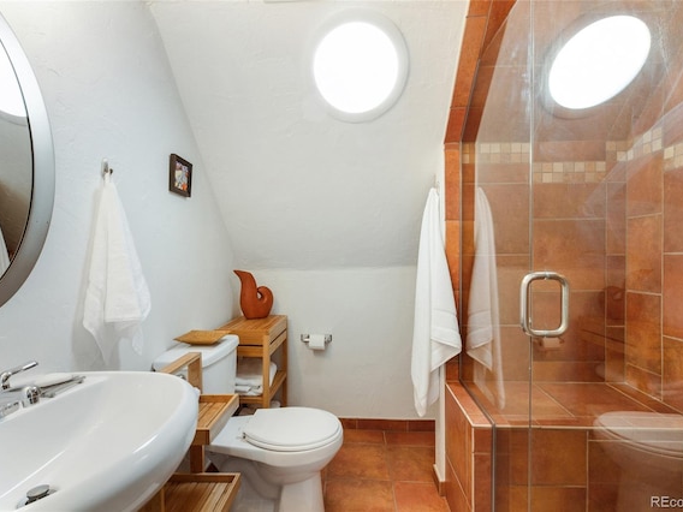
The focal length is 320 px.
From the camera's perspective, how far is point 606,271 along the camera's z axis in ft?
4.60

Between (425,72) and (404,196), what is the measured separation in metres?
0.63

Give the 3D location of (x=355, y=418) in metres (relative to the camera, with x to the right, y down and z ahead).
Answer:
(0.09, 1.10, 2.18)

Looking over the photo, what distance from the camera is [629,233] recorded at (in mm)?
1350

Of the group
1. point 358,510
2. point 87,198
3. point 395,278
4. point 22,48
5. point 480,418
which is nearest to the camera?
point 22,48

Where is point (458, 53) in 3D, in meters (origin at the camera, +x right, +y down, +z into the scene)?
(0.50, -0.86, 1.36)

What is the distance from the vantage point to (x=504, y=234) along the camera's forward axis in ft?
4.40

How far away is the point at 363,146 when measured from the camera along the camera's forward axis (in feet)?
5.42

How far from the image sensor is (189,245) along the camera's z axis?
1.59m

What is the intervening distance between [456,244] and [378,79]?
90 cm

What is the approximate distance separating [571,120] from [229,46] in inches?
57.6

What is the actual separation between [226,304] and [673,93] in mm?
2349

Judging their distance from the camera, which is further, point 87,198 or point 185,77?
point 185,77

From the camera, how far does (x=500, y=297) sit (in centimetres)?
135

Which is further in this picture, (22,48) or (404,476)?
(404,476)

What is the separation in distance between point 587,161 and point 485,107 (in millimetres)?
479

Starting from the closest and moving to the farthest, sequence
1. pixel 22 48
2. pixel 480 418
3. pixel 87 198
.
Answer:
pixel 22 48
pixel 87 198
pixel 480 418

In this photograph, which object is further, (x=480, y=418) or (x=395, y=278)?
(x=395, y=278)

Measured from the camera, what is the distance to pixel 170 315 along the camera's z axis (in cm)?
141

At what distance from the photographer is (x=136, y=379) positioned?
0.84 m

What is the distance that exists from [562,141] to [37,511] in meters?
1.72

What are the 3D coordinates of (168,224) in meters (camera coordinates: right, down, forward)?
(-0.76, -0.14, 1.41)

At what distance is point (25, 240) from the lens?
786 mm
